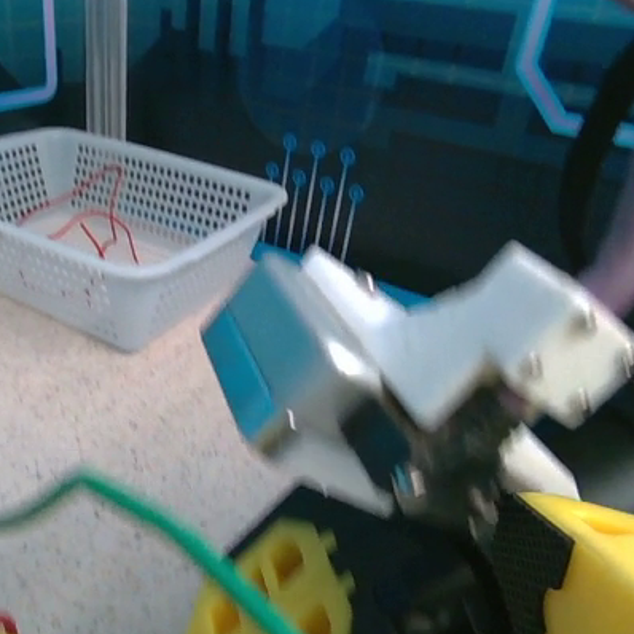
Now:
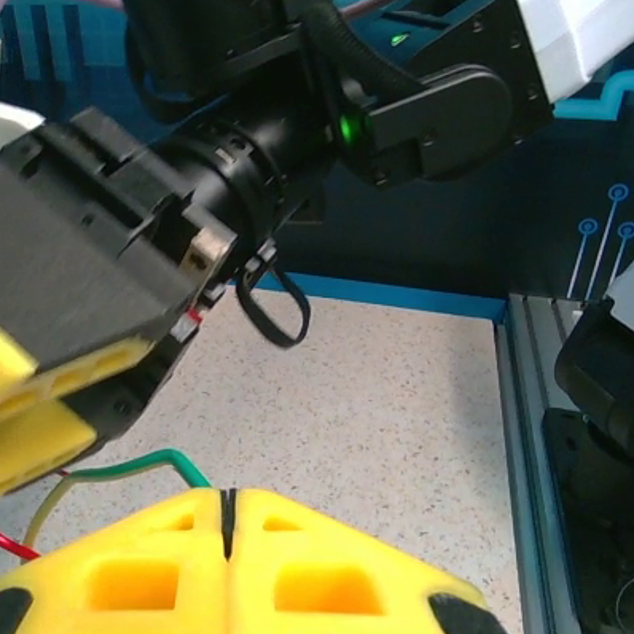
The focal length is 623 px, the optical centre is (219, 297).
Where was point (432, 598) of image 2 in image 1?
on the gripper
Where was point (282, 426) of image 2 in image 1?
hidden
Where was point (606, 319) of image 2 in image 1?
moved
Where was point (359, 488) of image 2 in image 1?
hidden
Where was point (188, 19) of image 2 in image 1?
moved
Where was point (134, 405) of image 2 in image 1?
moved
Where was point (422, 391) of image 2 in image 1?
hidden
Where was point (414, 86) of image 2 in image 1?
moved
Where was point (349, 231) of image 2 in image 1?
hidden
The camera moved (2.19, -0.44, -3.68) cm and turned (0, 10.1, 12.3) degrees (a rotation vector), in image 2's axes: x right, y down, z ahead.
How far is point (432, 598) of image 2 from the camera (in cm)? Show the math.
Match in image 1: it moves with the camera, so can't triangulate
Depth by eye ≈ 6.2 cm
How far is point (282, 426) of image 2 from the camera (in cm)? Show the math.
Match in image 1: hidden, so can't triangulate
Depth by eye ≈ 51.1 cm
